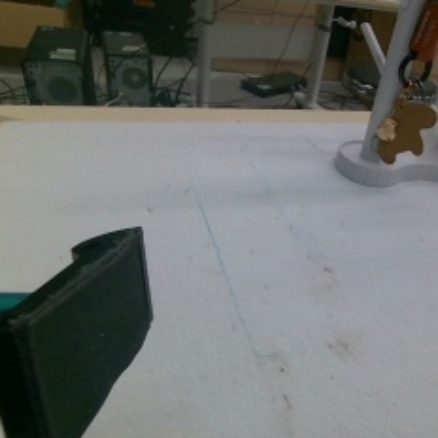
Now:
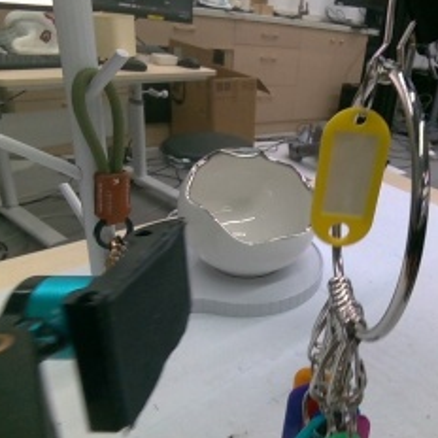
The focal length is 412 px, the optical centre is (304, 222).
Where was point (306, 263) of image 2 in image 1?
out of view
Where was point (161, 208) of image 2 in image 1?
hidden
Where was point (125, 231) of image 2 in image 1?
[422, 72]
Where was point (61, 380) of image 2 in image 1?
[335, 195]
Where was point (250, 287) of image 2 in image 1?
out of view
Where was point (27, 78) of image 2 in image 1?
out of view
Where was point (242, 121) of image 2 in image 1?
hidden
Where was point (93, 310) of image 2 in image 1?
on the gripper
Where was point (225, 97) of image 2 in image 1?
hidden
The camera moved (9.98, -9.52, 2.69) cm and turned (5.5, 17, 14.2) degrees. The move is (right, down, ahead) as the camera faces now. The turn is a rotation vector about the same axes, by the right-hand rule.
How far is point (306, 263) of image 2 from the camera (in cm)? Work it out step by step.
In image 1: out of view, so can't triangulate
Estimated depth ~ 43.5 cm
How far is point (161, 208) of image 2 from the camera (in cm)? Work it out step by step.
In image 1: hidden, so can't triangulate
Estimated depth ~ 191.1 cm
